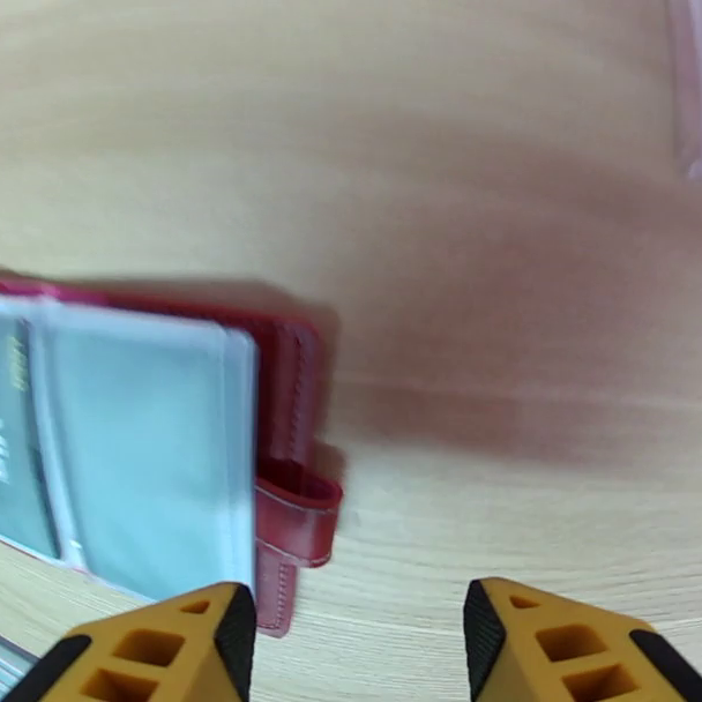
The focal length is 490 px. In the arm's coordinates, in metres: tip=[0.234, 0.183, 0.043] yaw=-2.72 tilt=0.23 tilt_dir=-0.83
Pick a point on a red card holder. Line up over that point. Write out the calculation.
Red card holder: at (297, 500)
Where the gripper would land: (374, 505)
Gap right in the image ≈ -0.019 m
Gap up in the image ≈ 0.006 m
Image right, in the arm's axes = (cos(yaw), sin(yaw)) = (cos(-2.72), sin(-2.72)) = (-0.912, -0.409)
Image up, in the arm's axes = (-sin(yaw), cos(yaw)) = (0.409, -0.912)
Move = gap right × image right + gap up × image up = -0.019 × (-0.912, -0.409) + 0.006 × (0.409, -0.912) = (0.020, 0.002) m
New position = tip + move = (0.234, 0.183) + (0.020, 0.002) = (0.254, 0.185) m
Distance to move = √(0.020² + 0.002²) = 0.02010 m
Lined up already (within 0.02 m)? 0.02010 ≥ 0.02, so no
